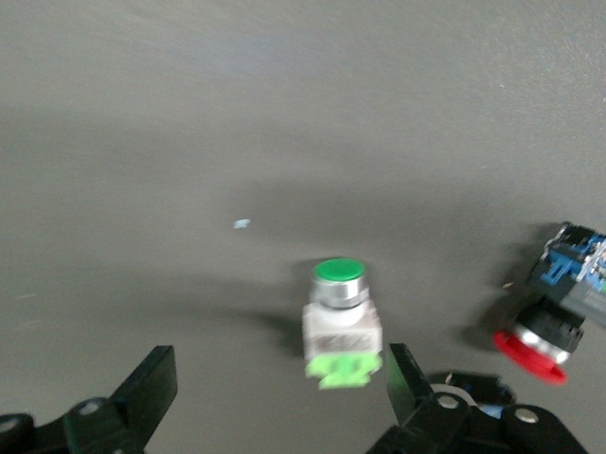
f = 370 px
The distance separating the green cap at pixel x=339, y=270 from the fingertips is 5.4 cm.
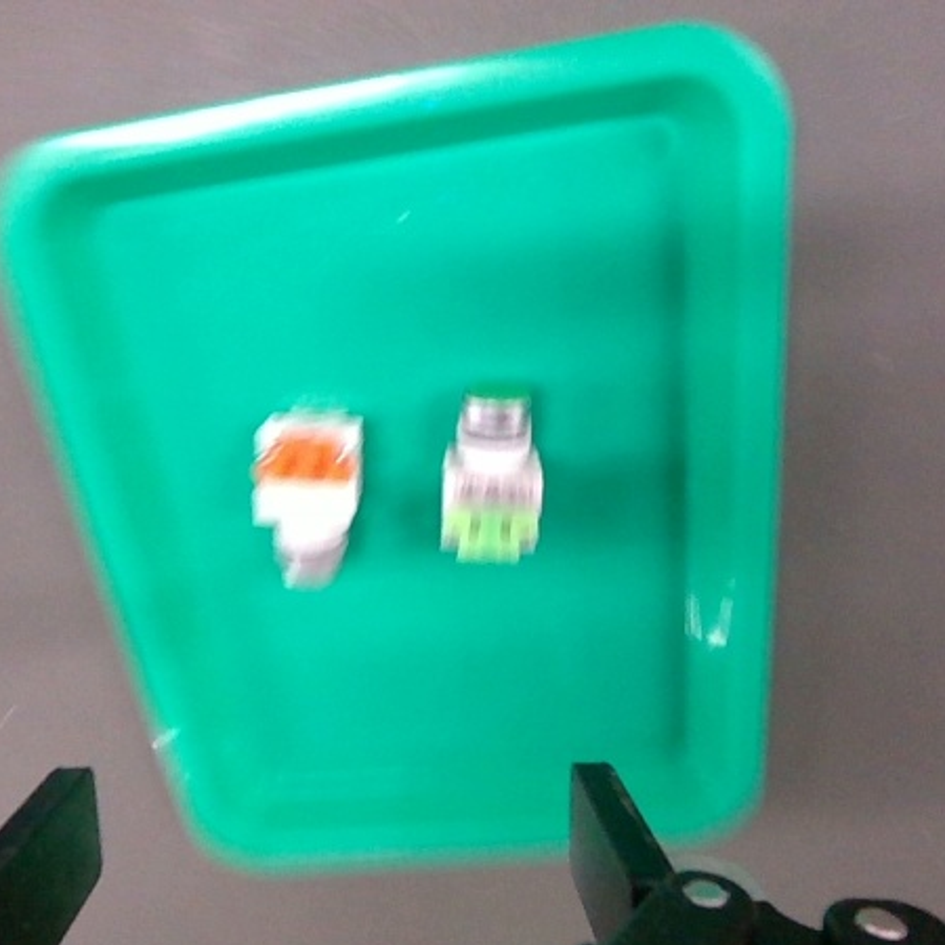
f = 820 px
The distance separating the green tray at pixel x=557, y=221 from the fingertips is 22.2 cm.
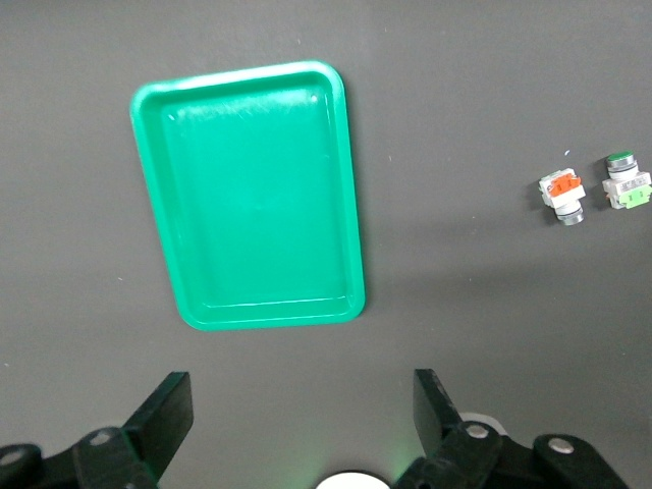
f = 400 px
The distance separating the green tray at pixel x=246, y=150 from the fingertips is 40.6 cm.
